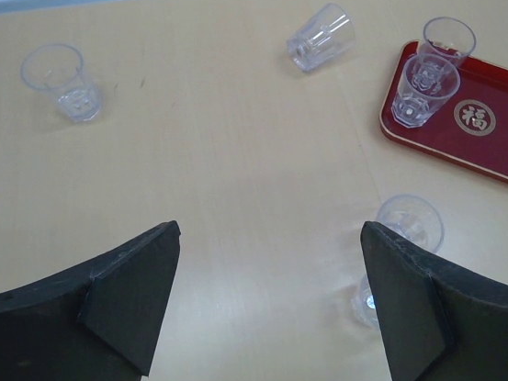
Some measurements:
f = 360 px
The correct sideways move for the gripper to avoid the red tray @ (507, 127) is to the left.
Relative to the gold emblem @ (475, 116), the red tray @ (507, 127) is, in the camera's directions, 0.040 m to the right, 0.015 m down and 0.004 m back.
